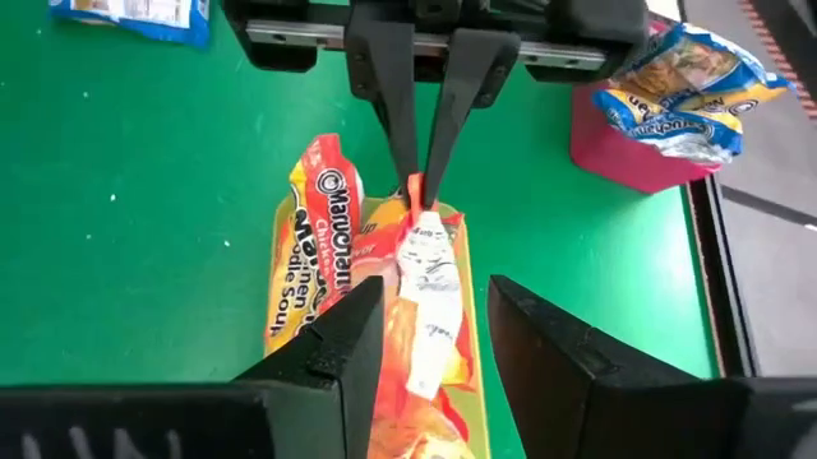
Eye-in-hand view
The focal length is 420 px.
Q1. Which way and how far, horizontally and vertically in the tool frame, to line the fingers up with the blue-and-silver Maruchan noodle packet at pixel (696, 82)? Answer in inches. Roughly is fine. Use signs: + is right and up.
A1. [9, 2]

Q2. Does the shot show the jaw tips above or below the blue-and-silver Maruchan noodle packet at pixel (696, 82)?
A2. below

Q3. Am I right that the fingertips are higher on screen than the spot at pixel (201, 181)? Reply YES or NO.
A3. NO

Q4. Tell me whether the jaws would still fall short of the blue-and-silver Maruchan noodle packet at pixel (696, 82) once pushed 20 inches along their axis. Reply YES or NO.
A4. NO

